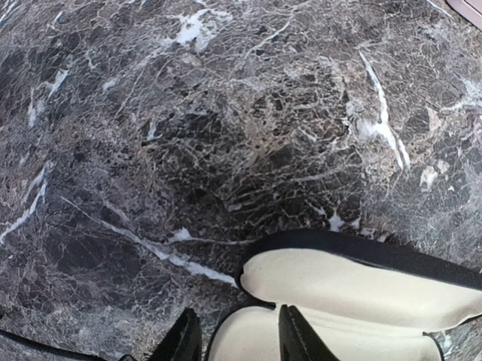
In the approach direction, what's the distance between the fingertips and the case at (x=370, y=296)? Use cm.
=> 2.1
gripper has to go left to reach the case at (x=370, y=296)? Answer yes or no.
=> No.
